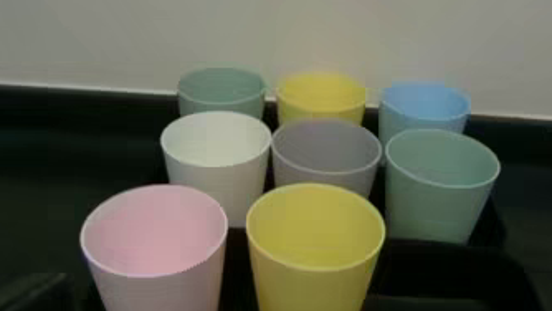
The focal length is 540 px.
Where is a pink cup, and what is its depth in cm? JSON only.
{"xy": [156, 229], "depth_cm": 32.7}
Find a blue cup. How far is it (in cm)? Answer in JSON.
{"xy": [438, 98], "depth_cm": 48.9}
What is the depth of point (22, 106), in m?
0.541
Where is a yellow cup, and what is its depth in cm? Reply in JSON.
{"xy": [314, 224], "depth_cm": 33.4}
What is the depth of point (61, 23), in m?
0.506
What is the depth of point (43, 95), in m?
0.535
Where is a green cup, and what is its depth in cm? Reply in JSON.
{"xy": [442, 169], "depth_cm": 41.1}
